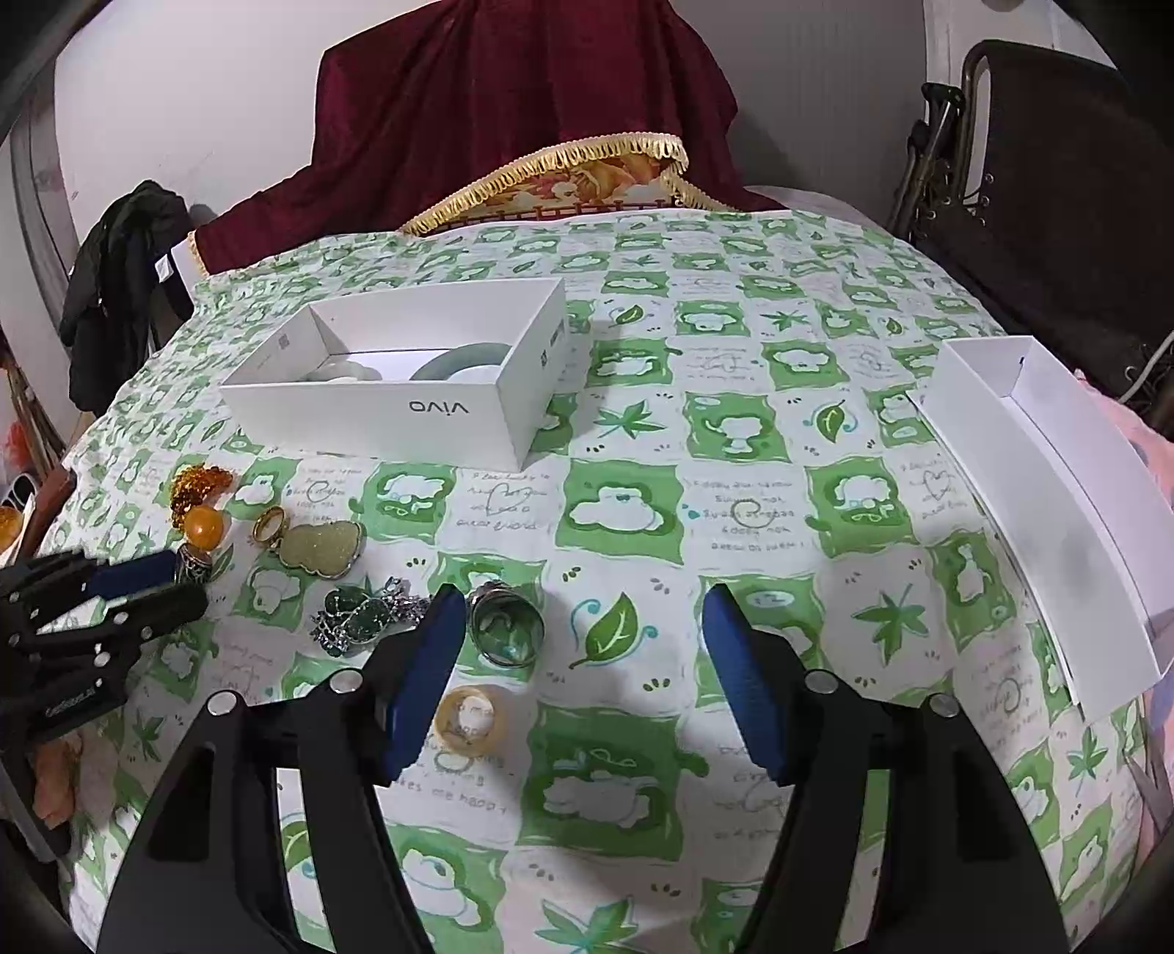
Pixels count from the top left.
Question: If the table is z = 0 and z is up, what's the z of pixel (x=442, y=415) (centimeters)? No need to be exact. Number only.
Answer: 3

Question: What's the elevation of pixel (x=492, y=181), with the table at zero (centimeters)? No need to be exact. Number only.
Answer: 5

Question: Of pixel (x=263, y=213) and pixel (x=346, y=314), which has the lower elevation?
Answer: pixel (x=346, y=314)

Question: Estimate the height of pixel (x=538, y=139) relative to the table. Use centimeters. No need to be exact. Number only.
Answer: 9

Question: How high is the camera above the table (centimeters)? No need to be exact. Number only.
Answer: 13

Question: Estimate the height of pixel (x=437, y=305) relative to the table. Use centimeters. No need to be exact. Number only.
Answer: 3

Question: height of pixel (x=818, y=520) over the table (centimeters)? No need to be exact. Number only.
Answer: 0

